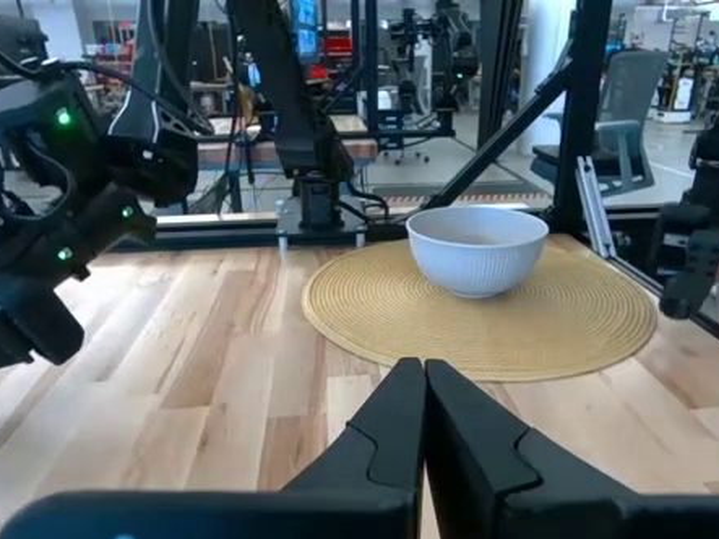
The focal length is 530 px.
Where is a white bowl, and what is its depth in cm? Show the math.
Location: (492, 267)
Edges: (413, 252), (541, 252)
Size in pixels = 541 - 413 = 128 px
Real size ≈ 13.2 cm
Depth = focal length · real size / size in pixels = 530 · 13.2 / 128 = 54.7 cm
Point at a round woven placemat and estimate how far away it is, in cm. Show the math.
Location: (570, 323)
Edges: (302, 304), (654, 320)
Size in pixels = √((654 - 302)² + (320 - 304)²) = 352 px
Real size ≈ 36.3 cm
Depth = focal length · real size / size in pixels = 530 · 36.3 / 352 = 54.7 cm
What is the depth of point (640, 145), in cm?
234.6
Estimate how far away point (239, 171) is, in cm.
177.1
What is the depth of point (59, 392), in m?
0.427
